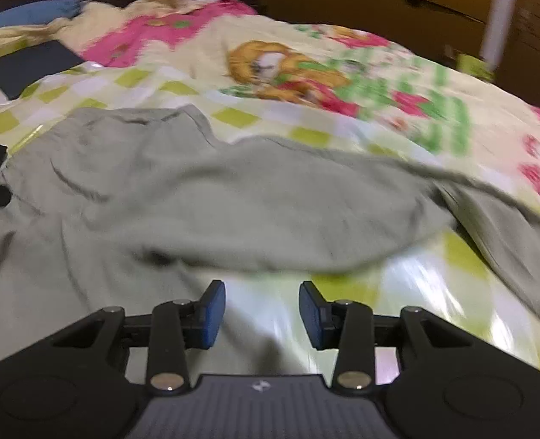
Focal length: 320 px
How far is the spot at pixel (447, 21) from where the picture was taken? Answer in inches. 57.0 inches
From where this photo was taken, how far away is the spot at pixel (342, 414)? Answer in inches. 1.9 inches
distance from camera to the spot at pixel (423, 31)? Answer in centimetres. 156.2 centimetres
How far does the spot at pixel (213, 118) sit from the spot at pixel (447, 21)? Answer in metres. 1.885 metres
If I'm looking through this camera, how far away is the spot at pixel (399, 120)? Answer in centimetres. 43.2 centimetres
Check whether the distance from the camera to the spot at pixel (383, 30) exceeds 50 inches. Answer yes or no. yes
